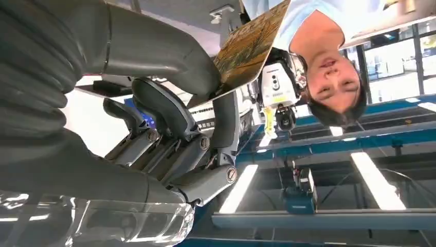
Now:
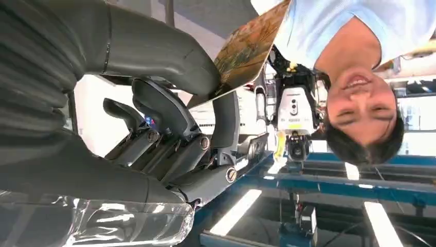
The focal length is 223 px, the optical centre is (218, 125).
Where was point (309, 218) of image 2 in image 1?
[307, 179]
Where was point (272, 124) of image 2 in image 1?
[258, 102]
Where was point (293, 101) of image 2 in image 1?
[273, 76]
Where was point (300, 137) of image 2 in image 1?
[285, 108]
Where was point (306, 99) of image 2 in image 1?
[285, 73]
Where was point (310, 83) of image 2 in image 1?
[285, 56]
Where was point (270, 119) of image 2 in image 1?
[255, 97]
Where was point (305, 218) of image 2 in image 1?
[303, 180]
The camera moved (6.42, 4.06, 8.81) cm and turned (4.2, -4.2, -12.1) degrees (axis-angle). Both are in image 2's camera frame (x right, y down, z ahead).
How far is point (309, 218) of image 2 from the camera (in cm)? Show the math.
In image 1: (307, 179)
Lens distortion: small
Without the rotation = (307, 179) rotated by (-4.2, 4.2, 12.1) degrees = (313, 219)
Parallax in x = 313 - 309 = 4 px, too small to triangulate
Estimated depth ~ 179.0 cm
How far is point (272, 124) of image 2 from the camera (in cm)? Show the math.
In image 1: (258, 102)
Lens distortion: small
Without the rotation = (258, 102) rotated by (-4.2, 4.2, 12.1) degrees = (277, 129)
Parallax in x = 277 - 272 = 5 px, too small to triangulate
Estimated depth ~ 192.2 cm
